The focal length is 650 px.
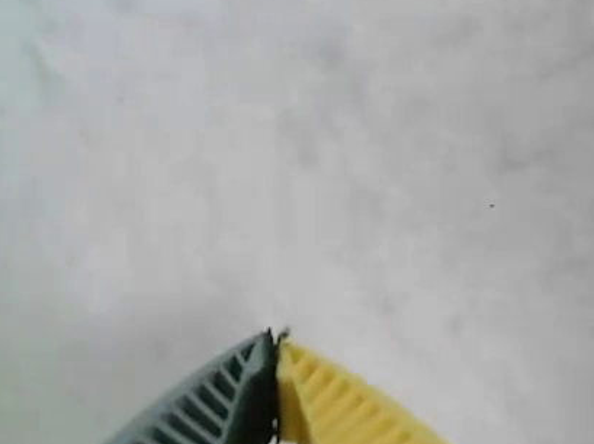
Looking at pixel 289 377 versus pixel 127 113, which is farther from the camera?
pixel 127 113

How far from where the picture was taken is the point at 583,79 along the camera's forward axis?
5.67 inches

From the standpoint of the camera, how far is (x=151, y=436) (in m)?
0.100

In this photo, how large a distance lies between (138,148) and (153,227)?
19mm

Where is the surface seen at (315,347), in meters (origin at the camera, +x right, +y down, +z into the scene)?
(0.004, 0.027, 0.139)

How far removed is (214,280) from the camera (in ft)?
0.473

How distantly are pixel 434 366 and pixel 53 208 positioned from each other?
92 mm

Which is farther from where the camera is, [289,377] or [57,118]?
[57,118]

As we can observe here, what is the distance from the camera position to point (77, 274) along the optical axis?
5.81 inches

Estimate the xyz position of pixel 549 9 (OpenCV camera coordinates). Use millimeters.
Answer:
(57, -48, 148)

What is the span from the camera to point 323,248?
143 millimetres

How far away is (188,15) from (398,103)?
2.12 inches

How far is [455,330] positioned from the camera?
137 mm

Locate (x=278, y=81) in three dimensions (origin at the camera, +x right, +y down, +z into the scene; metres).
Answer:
(-0.004, -0.032, 0.151)

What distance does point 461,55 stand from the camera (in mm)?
148

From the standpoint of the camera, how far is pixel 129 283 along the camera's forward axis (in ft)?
0.479

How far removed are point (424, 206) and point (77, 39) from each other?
0.090 metres

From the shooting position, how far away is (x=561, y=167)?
0.141 metres
